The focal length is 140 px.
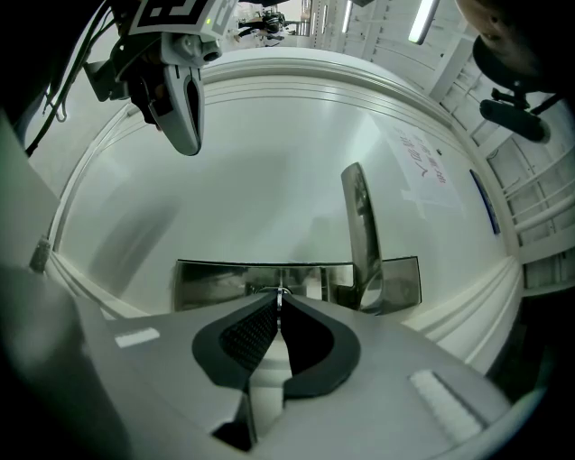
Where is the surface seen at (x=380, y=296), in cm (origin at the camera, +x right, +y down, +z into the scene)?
(6.7, 4.8, 8.2)

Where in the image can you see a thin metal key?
[279, 291]

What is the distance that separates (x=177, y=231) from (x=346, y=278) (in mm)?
224

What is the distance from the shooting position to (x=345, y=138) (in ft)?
0.753

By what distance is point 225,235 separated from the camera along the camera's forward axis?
6.24 inches

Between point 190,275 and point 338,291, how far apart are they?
17.0cm

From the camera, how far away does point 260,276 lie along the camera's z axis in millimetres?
143

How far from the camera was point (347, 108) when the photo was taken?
11.00 inches

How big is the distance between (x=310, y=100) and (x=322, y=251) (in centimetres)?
39.9

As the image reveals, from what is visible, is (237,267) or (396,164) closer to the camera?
(237,267)

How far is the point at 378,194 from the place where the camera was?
0.617ft

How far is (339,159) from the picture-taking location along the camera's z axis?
0.208m

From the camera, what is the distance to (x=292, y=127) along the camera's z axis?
0.233 m

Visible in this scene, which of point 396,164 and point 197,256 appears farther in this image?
point 396,164

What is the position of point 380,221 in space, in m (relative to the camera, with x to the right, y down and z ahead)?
(0.133, -0.012, 0.173)

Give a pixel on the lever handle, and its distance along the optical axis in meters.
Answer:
(360, 224), 0.101 meters

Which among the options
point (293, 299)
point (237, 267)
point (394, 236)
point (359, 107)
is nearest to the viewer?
point (293, 299)

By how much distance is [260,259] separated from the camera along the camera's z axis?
5.96 inches

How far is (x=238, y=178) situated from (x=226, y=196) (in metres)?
0.034
